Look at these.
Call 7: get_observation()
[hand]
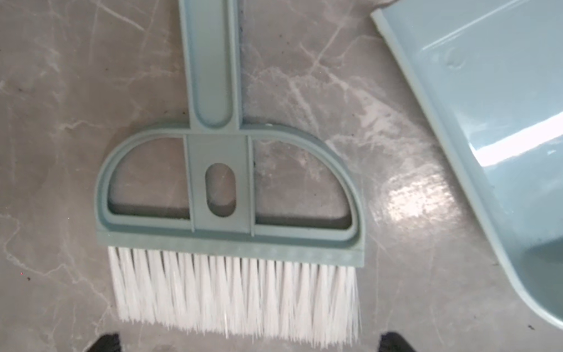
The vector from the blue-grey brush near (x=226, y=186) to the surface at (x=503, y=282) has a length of 11 cm.
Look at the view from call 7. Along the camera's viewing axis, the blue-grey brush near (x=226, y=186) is 15 cm out.
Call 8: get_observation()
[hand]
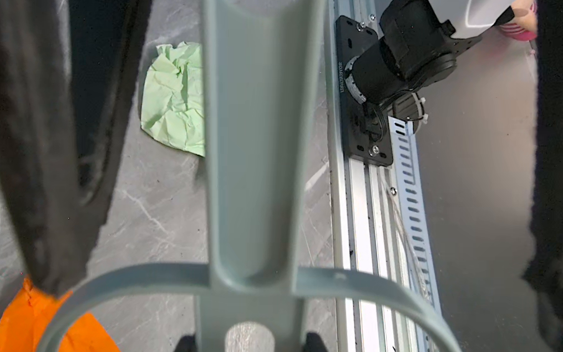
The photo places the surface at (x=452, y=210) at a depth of 51 cm.
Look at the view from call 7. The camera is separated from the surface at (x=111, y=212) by 16 cm.
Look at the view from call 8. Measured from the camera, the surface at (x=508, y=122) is 66 cm away.
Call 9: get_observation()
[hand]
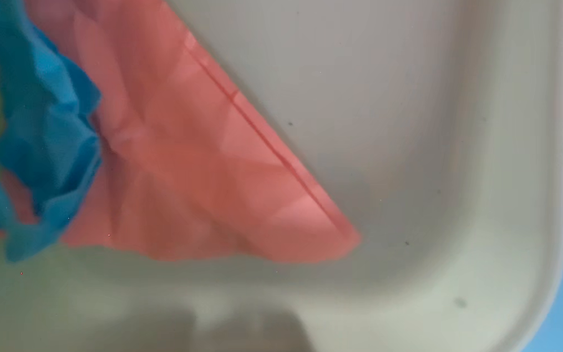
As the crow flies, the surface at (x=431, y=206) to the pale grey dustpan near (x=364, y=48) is 4 cm.
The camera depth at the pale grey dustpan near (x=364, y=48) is 8 cm.
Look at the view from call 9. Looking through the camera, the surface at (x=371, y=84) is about 9 cm away.
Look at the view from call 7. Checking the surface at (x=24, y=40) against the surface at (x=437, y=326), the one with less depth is the surface at (x=24, y=40).
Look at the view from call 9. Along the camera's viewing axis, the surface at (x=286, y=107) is 9 cm out.
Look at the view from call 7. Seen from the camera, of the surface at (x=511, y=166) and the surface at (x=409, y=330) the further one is the surface at (x=409, y=330).
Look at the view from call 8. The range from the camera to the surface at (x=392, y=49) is 40 cm.
